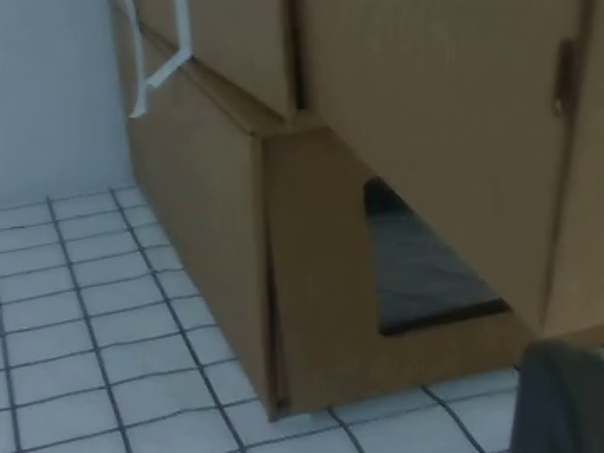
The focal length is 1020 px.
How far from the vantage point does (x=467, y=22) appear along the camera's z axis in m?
0.305

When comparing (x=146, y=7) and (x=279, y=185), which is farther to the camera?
(x=146, y=7)

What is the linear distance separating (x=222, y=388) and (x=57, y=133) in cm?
29.9

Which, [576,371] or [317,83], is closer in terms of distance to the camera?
[576,371]

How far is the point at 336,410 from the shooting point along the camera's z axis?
48.1 cm

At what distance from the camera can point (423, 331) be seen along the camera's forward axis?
0.494 m

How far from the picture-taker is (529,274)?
307 millimetres

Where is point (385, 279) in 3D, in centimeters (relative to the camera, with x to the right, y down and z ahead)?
(4.0, 2.5, 49.5)

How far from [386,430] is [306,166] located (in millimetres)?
122

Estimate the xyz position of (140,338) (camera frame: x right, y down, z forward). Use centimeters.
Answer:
(-8.7, 6.0, 54.7)

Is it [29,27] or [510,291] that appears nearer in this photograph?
[510,291]

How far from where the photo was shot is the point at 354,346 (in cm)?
48.4

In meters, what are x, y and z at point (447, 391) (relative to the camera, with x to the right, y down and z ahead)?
(0.067, 0.077, 0.486)

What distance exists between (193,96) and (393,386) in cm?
17.3

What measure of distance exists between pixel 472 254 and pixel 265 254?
137 mm

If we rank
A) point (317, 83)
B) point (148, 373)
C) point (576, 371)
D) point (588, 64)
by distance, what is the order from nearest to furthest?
point (576, 371), point (588, 64), point (317, 83), point (148, 373)

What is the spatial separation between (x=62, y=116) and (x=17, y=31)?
0.070 metres

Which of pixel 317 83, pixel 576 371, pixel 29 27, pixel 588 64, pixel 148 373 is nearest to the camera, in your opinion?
pixel 576 371

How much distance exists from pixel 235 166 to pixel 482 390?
15.4 centimetres

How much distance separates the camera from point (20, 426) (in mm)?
477

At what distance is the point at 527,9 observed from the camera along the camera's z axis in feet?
0.911

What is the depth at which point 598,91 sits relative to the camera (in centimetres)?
27.4

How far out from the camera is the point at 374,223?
1.577 feet
